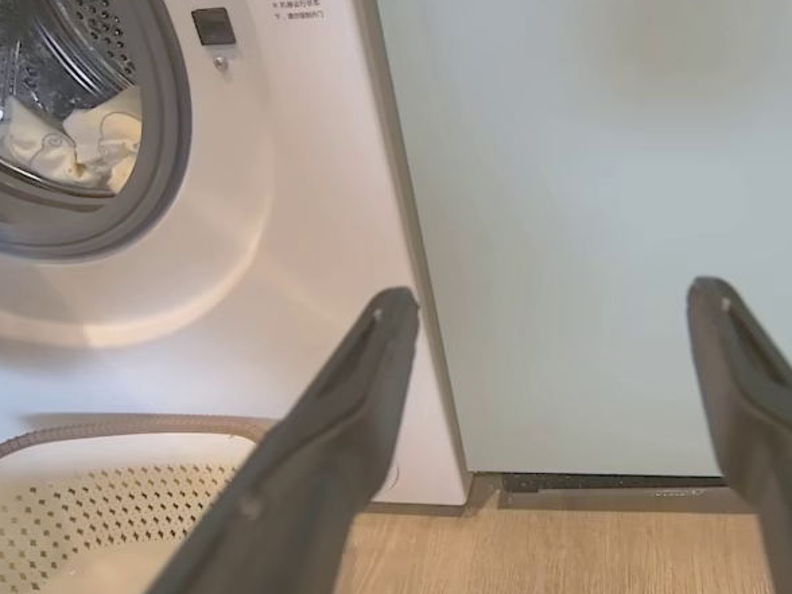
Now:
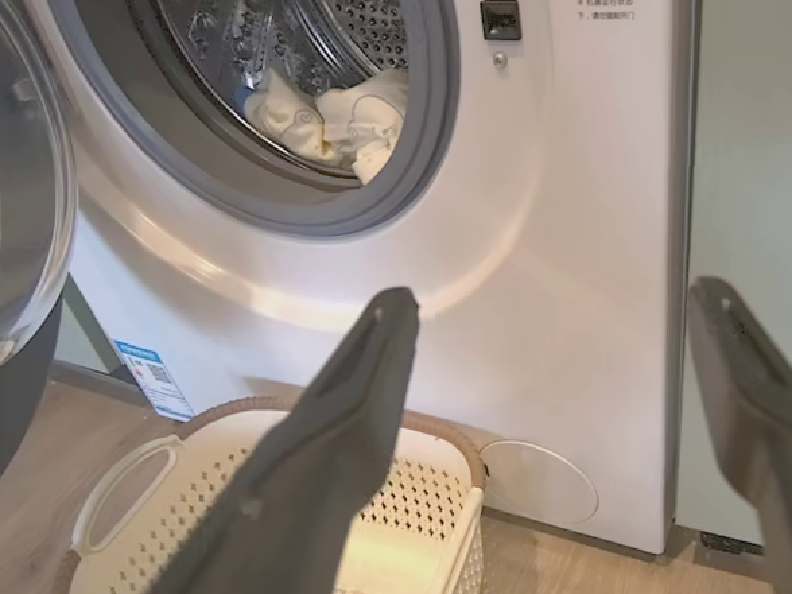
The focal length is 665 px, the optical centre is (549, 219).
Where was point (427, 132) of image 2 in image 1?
[166, 139]
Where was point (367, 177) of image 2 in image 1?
[117, 190]
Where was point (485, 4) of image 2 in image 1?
[196, 13]
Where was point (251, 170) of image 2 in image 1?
[0, 200]
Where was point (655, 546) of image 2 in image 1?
[457, 499]
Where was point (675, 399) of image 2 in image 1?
[441, 354]
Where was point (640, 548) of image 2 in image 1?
[444, 504]
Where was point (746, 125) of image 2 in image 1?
[436, 99]
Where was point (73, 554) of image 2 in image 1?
out of view
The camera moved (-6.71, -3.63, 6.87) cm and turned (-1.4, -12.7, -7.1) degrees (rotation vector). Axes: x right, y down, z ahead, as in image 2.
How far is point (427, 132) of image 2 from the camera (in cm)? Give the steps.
Same point in image 1: (166, 139)
Lens distortion: small
Without the rotation = (166, 139) rotated by (1.4, 12.7, 7.1) degrees = (353, 96)
Shift in x = 353 − 427 = -74 px
Pixels from centre = 353 − 549 = -196 px
Depth = (focal length × move right − pixels from centre × move ahead) / shift = (665 × (-6.71) − (-196) × 6.87) / (-74) = (-4462.15 − (-1346.52)) / (-74) = -3115.63 / (-74) = 42.1 cm
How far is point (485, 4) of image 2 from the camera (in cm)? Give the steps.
Same point in image 1: (196, 13)
Lens distortion: small
Without the rotation = (196, 13) rotated by (1.4, 12.7, 7.1) degrees = (391, -18)
Shift in x = 391 − 485 = -94 px
Pixels from centre = 391 − 549 = -158 px
Depth = (focal length × move right − pixels from centre × move ahead) / shift = (665 × (-6.71) − (-158) × 6.87) / (-94) = (-4462.15 − (-1085.46)) / (-94) = -3376.69 / (-94) = 35.9 cm
